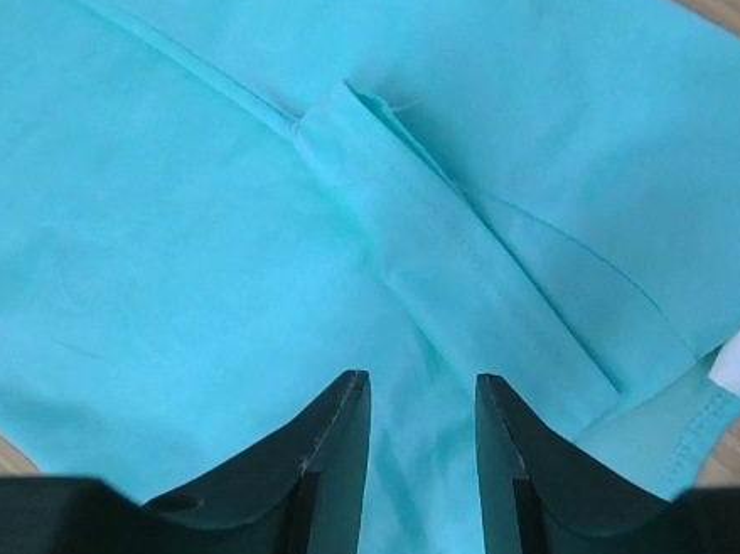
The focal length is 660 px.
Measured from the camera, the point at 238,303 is 12.0 inches away.
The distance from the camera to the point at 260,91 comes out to 11.7 inches.
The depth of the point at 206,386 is 12.2 inches.
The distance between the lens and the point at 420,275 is 10.9 inches.
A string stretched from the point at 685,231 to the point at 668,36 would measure 3.0 inches.
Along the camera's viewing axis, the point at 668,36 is 9.7 inches out.
